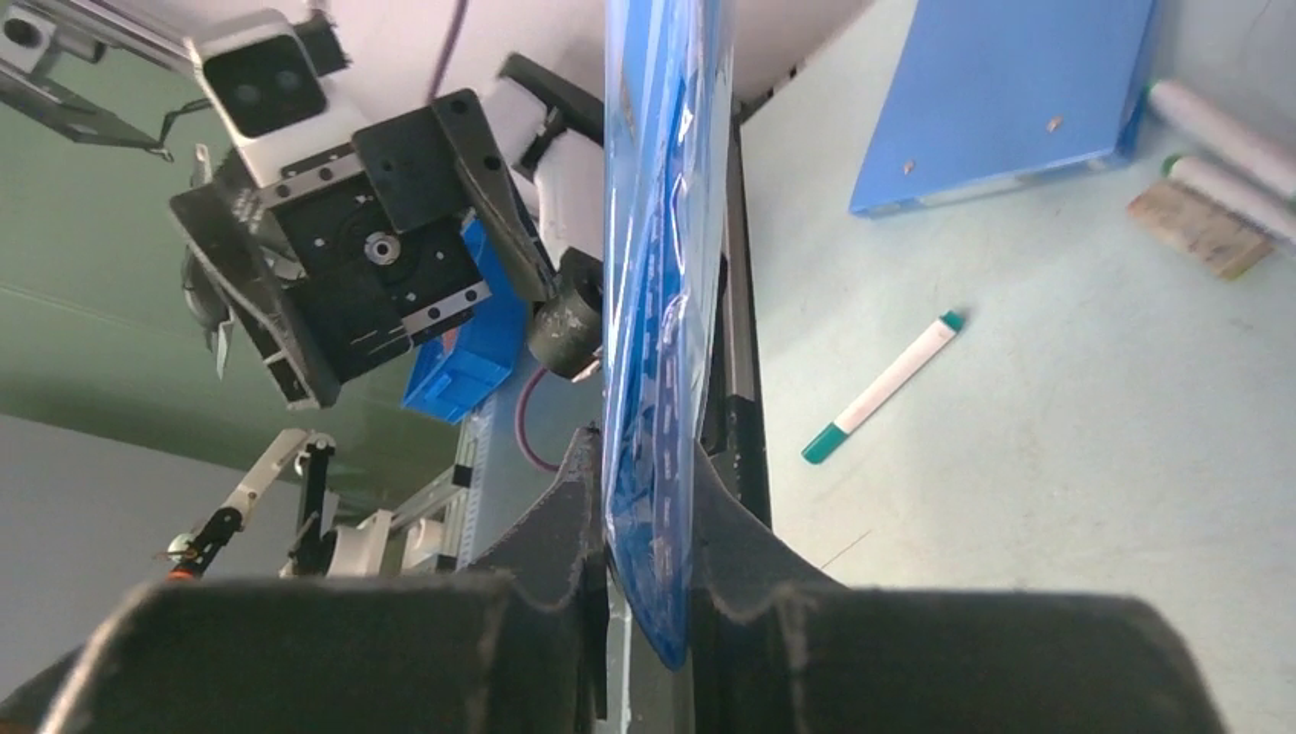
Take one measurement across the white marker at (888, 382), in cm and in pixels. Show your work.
Real span ≈ 12.2 cm
Edge pixels: (807, 461), (958, 315)
Span in pixels = √((958 − 807)² + (461 − 315)²) = 210 px
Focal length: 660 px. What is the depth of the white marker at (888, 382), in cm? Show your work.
Depth = focal length × real span / span in pixels = 660 × 12.2 / 210 = 38.3 cm
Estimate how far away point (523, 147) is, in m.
0.58
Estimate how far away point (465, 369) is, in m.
0.87
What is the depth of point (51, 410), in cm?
171.8
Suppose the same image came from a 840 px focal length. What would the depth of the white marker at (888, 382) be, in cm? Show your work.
Depth = focal length × real span / span in pixels = 840 × 12.2 / 210 = 48.8 cm
